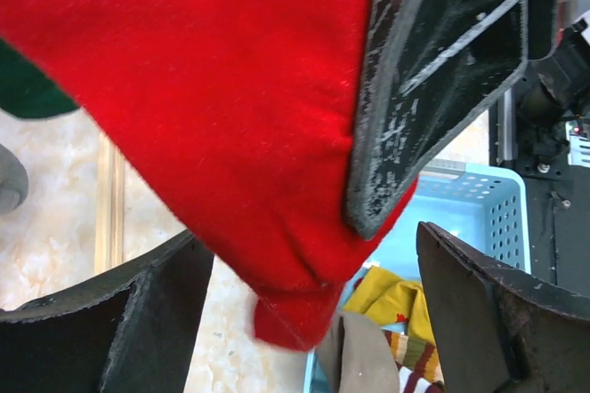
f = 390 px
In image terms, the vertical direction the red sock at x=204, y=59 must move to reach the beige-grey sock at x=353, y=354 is down.
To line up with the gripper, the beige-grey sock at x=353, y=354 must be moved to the left in this image.
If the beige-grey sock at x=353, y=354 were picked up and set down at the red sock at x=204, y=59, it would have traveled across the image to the left.
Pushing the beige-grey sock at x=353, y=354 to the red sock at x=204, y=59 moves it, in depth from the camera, closer
